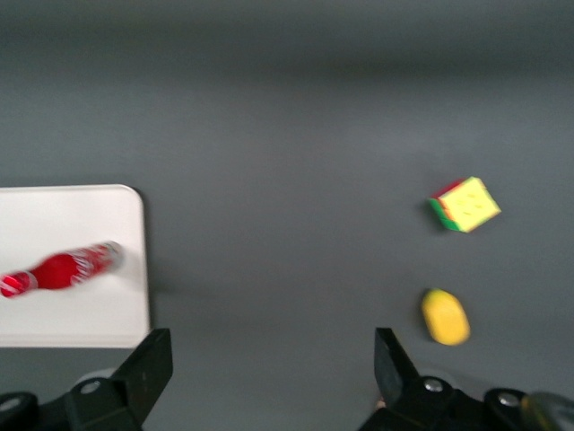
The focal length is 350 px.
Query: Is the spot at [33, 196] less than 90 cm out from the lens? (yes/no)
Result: yes
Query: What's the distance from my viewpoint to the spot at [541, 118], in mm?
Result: Depth: 501 mm.
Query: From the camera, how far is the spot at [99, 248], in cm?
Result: About 51.5 cm from the camera.
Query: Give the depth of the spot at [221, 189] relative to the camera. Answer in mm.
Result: 534 mm or so.
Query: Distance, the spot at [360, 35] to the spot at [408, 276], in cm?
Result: 36.7 cm
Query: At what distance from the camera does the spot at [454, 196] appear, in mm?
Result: Roughly 476 mm from the viewpoint.
